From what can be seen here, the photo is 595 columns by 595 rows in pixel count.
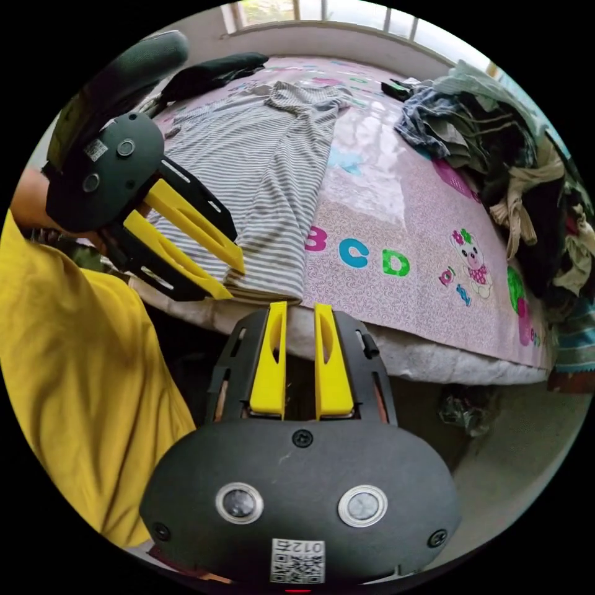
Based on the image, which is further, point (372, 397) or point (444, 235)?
point (444, 235)

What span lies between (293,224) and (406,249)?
0.169m

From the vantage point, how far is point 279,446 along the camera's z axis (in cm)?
4.2

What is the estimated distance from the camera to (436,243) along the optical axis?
9.06 inches

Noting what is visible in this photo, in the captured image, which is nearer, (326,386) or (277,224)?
(326,386)

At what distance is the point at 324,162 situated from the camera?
0.773 feet

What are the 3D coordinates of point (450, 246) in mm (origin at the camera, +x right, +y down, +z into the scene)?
(271, -101, 230)

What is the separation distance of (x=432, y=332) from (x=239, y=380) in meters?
0.257

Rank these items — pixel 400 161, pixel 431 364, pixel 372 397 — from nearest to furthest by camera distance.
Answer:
pixel 372 397, pixel 431 364, pixel 400 161

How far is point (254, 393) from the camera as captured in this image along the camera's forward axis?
6.2 cm

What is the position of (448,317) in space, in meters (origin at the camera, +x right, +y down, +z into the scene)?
(0.233, 0.023, 0.210)

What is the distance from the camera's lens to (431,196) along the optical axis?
248 mm

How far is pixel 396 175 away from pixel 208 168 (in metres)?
0.356

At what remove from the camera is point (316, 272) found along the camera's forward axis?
221mm

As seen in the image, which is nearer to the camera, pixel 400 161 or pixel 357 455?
pixel 357 455

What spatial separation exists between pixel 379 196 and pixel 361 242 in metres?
0.107

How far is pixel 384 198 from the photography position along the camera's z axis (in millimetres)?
243

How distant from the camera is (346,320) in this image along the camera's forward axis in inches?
3.89

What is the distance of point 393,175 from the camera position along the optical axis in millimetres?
254

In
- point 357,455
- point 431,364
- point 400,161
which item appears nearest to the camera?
point 357,455

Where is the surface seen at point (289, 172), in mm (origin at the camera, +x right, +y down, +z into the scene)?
(-14, -199, 223)

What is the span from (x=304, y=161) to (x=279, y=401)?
12.77 inches

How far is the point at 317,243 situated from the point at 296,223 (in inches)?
1.52
